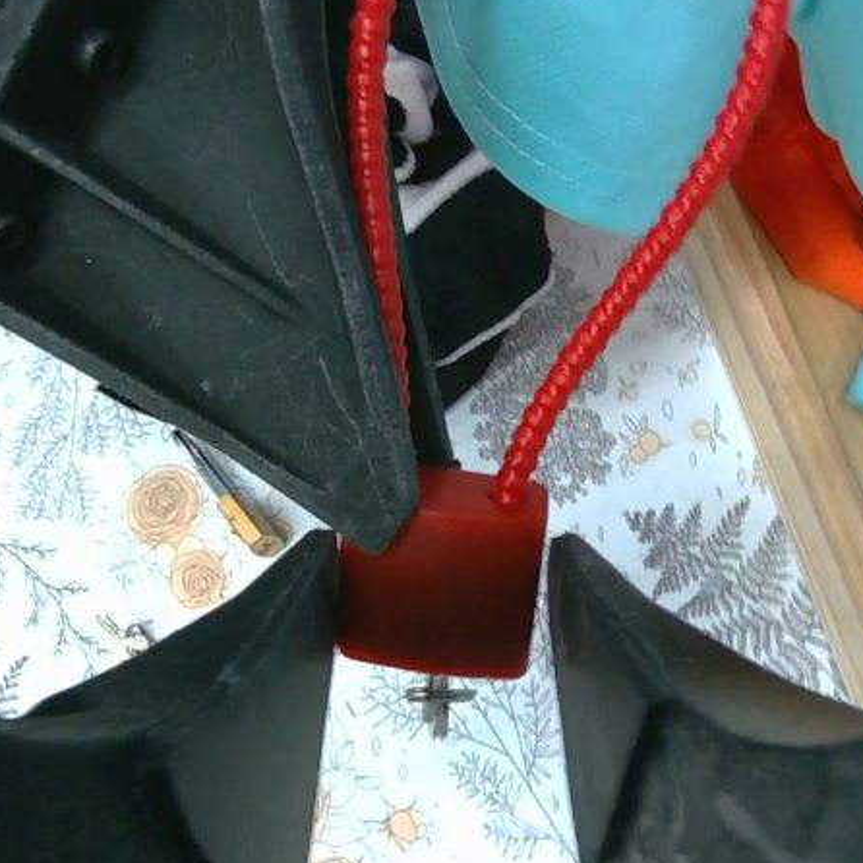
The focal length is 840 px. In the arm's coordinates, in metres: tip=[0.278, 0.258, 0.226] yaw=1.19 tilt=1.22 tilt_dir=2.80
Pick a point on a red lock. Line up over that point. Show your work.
Red lock: at (438, 604)
Spot straight below the gripper: (444, 551)
Error right in the image ≈ 0.000 m
Error up in the image ≈ -0.012 m
Image right, in the arm's axes = (cos(yaw), sin(yaw)) = (cos(1.19), sin(1.19)) = (0.372, 0.928)
Image up, in the arm's axes = (-sin(yaw), cos(yaw)) = (-0.928, 0.372)
Move = error right · image right + error up · image up = 0.000 · (0.372, 0.928) + (-0.012) · (-0.928, 0.372) = (0.011, -0.004) m
Goal = tip + move = (0.278, 0.258) + (0.011, -0.004) = (0.289, 0.254) m
Length of the move = √(0.011² + (-0.004)²) = 0.012 m
Lined up before moving (within 0.02 m)? 0.012 < 0.02, so yes
